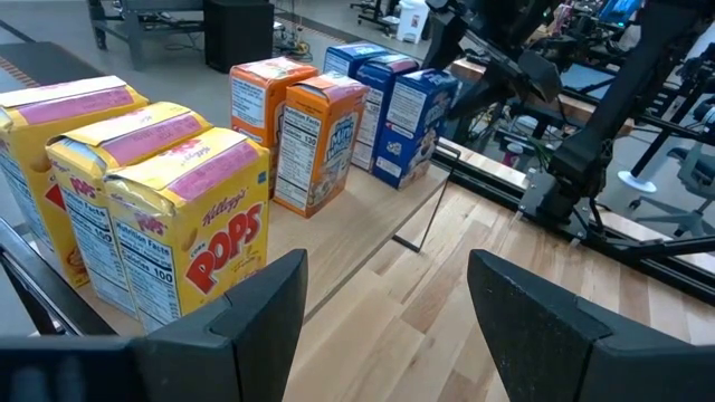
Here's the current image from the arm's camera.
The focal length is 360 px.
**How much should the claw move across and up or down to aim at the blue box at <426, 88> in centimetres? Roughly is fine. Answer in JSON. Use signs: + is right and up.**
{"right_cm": 5, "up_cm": 4}

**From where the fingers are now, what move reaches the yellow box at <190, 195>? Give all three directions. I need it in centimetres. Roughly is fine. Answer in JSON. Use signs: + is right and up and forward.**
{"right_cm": -9, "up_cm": 0, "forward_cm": 6}

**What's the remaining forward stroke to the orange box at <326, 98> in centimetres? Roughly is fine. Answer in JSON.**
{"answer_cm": 20}

